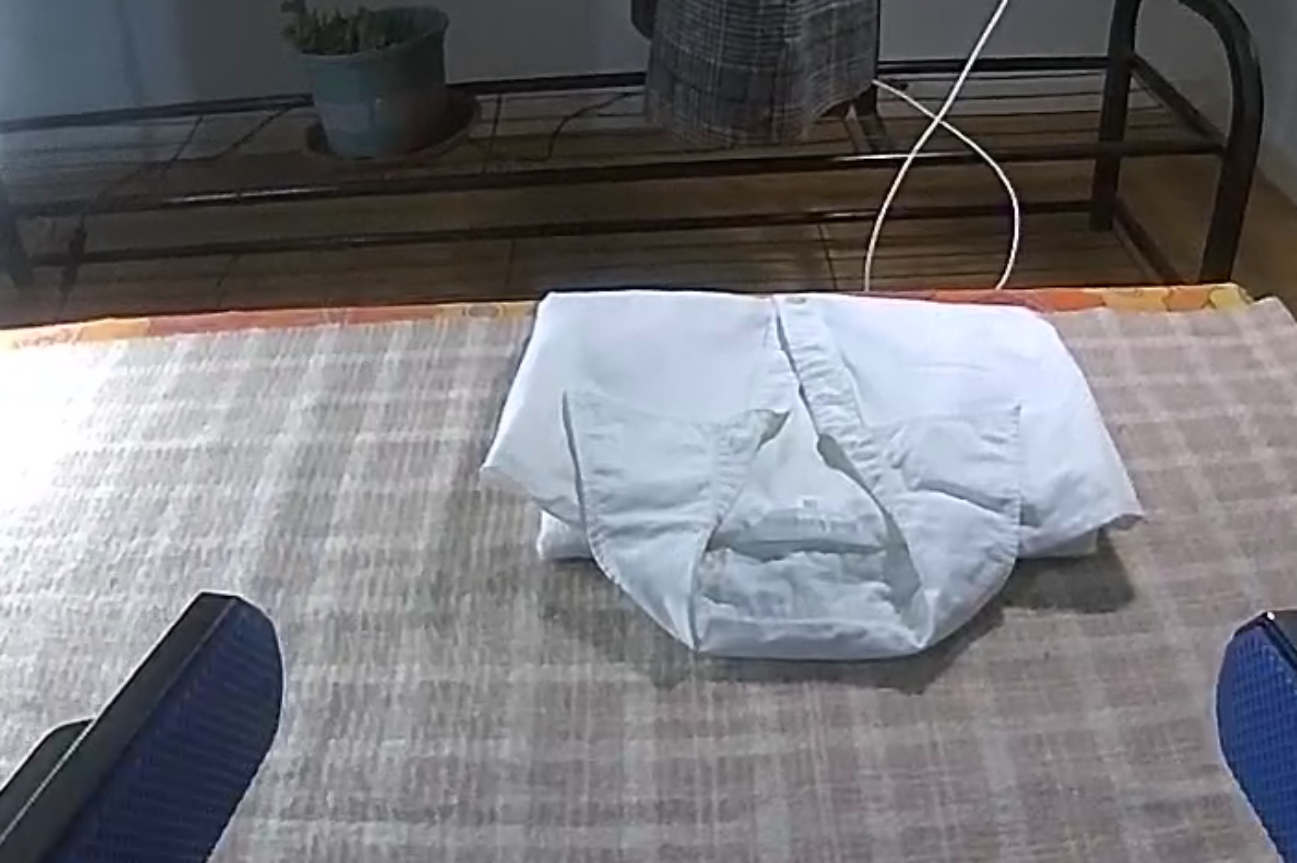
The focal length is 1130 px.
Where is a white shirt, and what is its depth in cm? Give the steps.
Pixel: (816, 469)
Edge pixels: (482, 471), (1133, 485)
Size in pixels = sqrt((1133 - 482)**2 + (485 - 471)**2) = 651 px
Real size ~ 31.3 cm
Depth = focal length * real size / size in pixels = 1130 * 31.3 / 651 = 54.3 cm
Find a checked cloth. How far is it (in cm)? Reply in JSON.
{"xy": [545, 838], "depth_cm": 37.9}
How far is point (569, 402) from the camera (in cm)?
57.3
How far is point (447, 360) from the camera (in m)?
0.636
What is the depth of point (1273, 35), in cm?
153.7
